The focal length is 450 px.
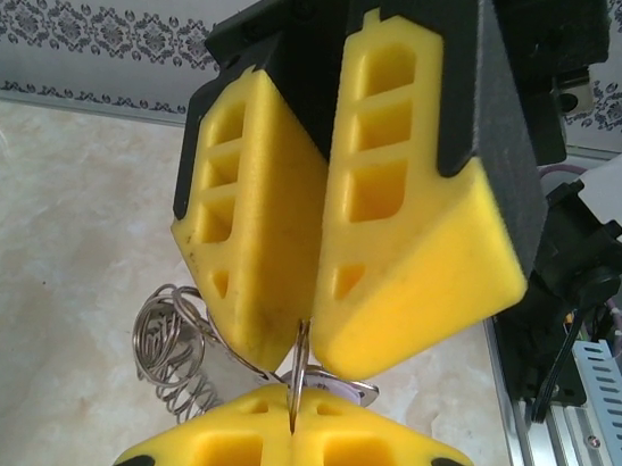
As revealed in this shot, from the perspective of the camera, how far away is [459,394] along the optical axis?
0.406 meters

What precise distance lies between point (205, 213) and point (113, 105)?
0.653 metres

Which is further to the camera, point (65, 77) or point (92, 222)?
point (65, 77)

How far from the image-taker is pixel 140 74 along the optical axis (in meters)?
0.655

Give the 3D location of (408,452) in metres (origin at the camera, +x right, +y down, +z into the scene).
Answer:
(0.014, 0.033, 0.066)

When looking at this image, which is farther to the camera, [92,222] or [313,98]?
[92,222]

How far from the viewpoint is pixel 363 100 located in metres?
0.080

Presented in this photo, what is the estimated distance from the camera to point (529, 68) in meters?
0.111

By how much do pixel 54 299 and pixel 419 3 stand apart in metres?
0.438

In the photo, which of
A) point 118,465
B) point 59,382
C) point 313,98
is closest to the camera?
point 118,465

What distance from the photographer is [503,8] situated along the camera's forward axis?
104mm

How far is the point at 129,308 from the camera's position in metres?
0.418

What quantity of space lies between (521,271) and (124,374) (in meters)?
0.376

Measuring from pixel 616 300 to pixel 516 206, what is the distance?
0.533 meters

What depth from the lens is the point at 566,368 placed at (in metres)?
0.430

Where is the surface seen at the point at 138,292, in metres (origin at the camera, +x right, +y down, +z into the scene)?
(-0.170, 0.059, 0.431)

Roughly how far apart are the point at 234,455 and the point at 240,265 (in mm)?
34

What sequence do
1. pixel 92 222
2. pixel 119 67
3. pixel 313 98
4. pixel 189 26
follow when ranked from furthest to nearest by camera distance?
1. pixel 119 67
2. pixel 189 26
3. pixel 92 222
4. pixel 313 98

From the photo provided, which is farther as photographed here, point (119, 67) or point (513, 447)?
point (119, 67)

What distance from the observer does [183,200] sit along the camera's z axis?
0.105 m

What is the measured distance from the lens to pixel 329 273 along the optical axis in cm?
7.4

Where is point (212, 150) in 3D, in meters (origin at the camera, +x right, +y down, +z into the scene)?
(-0.023, -0.019, 0.104)

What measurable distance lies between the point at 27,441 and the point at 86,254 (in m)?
0.187
